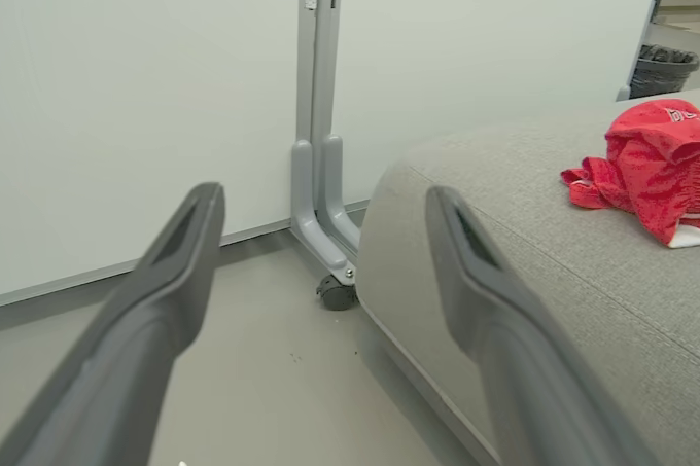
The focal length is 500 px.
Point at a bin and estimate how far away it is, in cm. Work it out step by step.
Position in the image: (665, 68)
Edge pixels: (633, 69), (686, 81)
Apparent size = √((686 − 633)² + (81 − 69)²) = 54 px
Real size ≈ 14.9 cm
Distance from the camera = focal length × real size / apparent size = 500 × 14.9 / 54 = 138.0 cm
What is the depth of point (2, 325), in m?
0.79
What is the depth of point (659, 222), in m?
0.42
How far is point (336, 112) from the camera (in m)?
0.91
